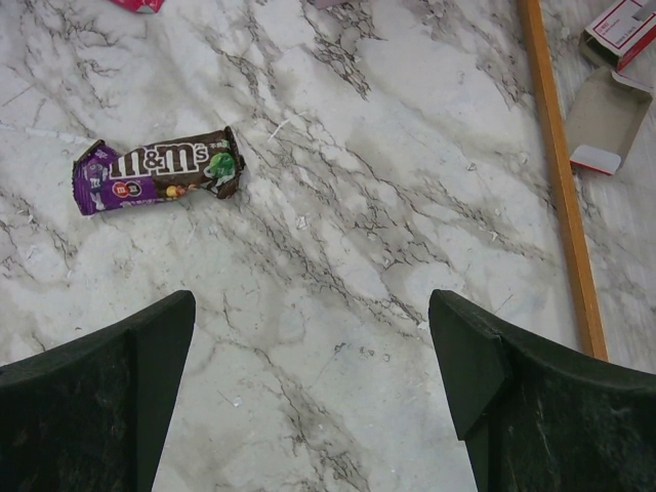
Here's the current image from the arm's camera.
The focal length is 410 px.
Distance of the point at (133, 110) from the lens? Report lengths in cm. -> 32.7 centimeters
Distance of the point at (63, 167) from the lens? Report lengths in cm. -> 31.8 centimeters
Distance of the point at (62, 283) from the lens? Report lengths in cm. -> 30.5 centimeters
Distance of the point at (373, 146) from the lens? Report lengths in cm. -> 32.7 centimeters
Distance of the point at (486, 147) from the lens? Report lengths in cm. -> 32.9 centimeters
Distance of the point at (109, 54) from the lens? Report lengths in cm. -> 33.3 centimeters
